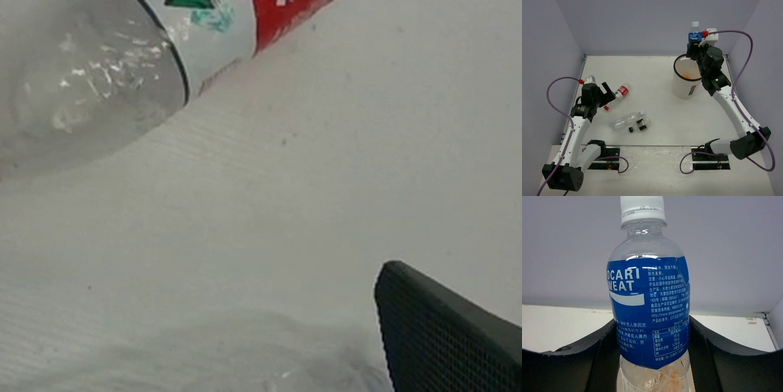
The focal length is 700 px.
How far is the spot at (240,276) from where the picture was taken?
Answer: 33.6 cm.
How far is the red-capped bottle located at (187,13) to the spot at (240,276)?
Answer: 13.5 cm.
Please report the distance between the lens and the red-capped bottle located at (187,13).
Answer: 25.2 cm.
